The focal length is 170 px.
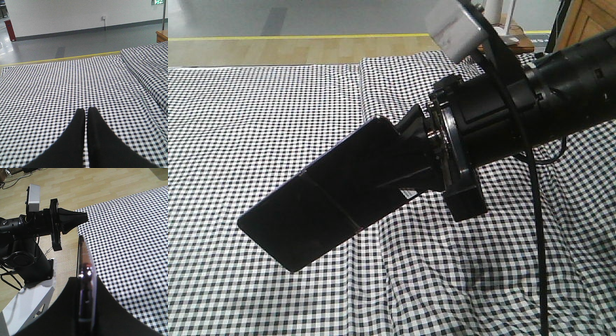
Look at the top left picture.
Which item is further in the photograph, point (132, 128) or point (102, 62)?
point (102, 62)

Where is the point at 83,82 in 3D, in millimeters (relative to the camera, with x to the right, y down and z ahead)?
(-1, -10, 1119)

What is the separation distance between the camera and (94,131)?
0.086 m

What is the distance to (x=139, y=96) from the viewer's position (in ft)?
2.955

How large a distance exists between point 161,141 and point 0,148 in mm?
615

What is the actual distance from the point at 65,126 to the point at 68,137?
718mm

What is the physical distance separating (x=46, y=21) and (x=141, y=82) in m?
4.039

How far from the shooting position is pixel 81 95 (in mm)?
986

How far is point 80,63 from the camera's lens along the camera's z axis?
55.83 inches

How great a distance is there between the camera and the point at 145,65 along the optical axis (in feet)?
3.552

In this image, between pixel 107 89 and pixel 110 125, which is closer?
pixel 110 125

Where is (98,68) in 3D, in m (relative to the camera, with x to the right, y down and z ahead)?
(0.110, -0.113, 1.275)

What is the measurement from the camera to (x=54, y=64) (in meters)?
1.461

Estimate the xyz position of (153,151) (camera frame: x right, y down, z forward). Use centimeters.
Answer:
(24.2, 23.2, 61.4)

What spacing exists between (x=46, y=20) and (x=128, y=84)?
3.989m

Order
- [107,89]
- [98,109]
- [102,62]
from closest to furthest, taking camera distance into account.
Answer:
[98,109], [107,89], [102,62]

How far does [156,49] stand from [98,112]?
4.244ft

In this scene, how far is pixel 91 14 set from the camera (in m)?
4.379

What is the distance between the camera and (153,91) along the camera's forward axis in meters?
0.863

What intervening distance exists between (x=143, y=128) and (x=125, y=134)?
0.266 feet

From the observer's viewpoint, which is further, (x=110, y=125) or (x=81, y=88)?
(x=81, y=88)

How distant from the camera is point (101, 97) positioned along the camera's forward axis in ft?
3.107

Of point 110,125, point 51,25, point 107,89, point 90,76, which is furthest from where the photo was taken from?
point 51,25
